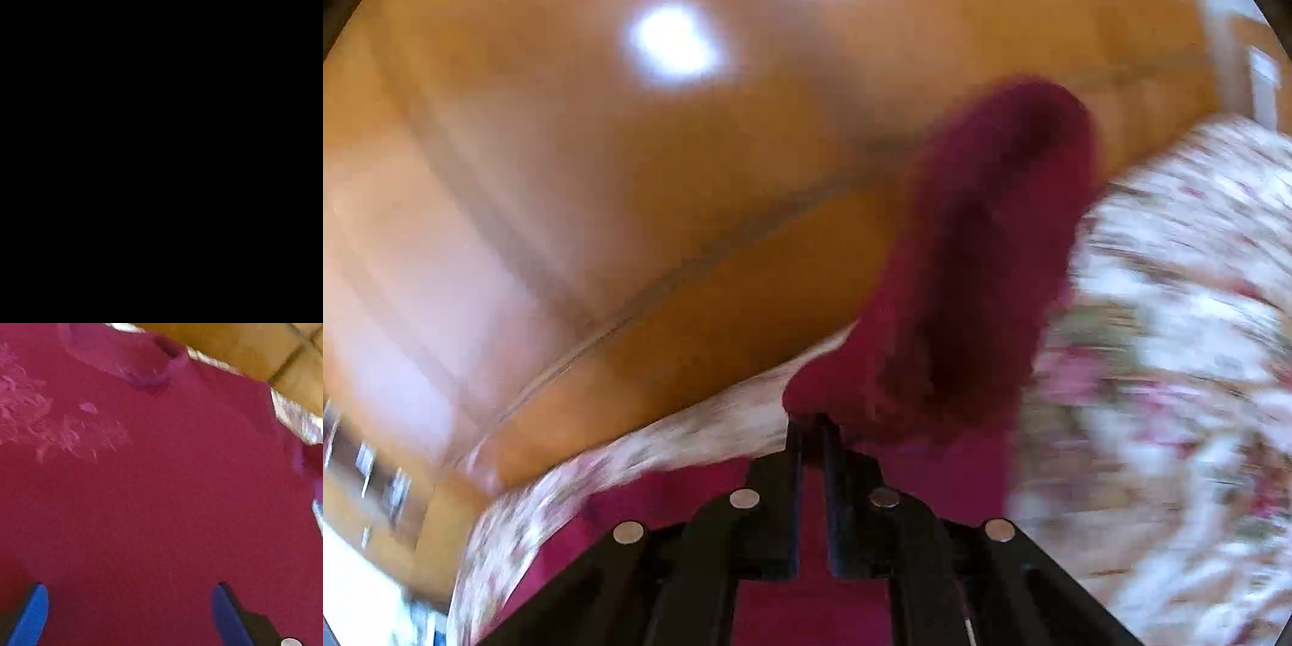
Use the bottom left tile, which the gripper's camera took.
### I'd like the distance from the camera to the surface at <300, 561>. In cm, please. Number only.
23.6

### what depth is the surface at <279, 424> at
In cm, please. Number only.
35.8

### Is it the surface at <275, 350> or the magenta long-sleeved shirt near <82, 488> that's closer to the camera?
magenta long-sleeved shirt near <82, 488>

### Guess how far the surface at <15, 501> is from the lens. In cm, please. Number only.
13.4

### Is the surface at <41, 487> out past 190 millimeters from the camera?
Nope.

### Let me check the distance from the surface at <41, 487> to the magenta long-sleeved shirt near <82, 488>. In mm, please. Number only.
24

